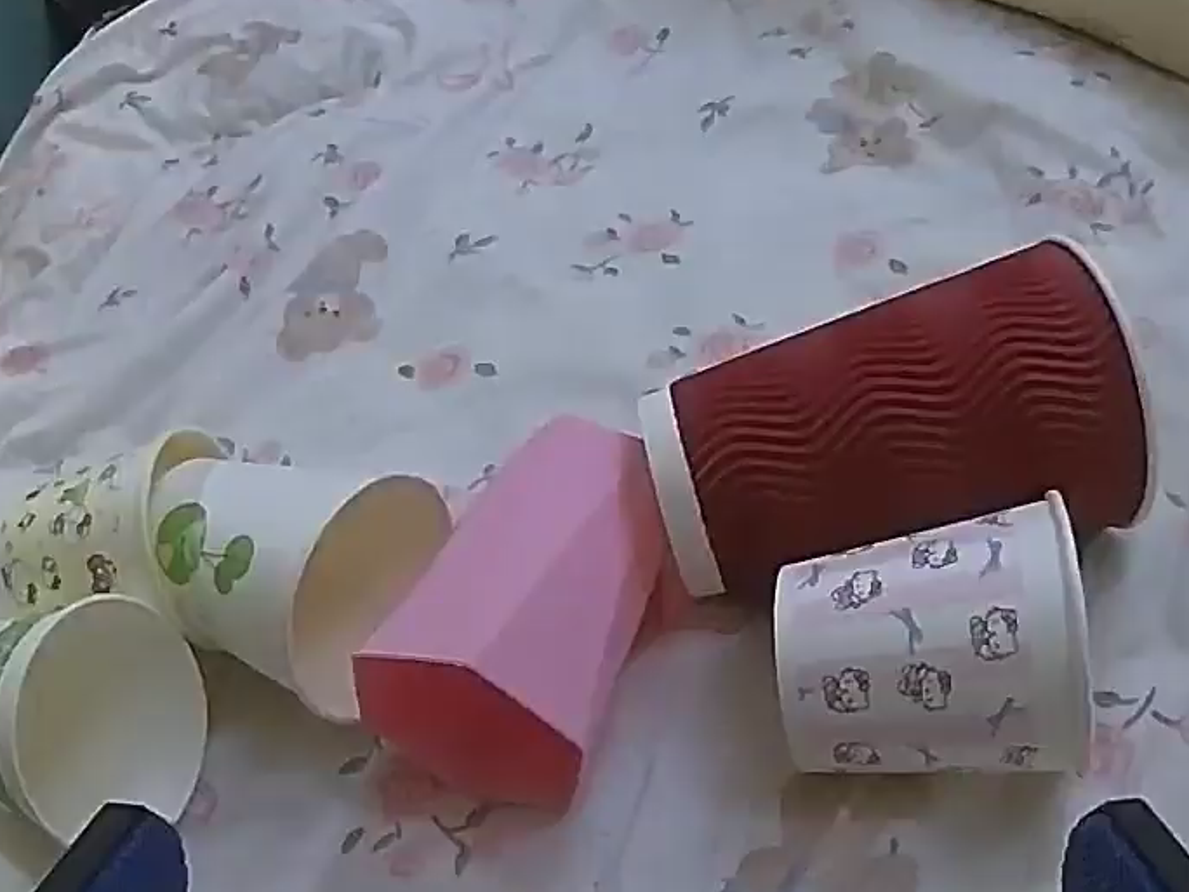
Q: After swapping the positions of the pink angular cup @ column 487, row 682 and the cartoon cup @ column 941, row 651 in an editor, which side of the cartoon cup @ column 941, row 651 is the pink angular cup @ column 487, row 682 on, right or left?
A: right
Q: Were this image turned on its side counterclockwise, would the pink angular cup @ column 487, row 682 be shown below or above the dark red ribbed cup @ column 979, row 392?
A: below
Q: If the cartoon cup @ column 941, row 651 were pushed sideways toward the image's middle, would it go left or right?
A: left
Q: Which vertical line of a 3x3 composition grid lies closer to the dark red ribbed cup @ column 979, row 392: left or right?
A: right
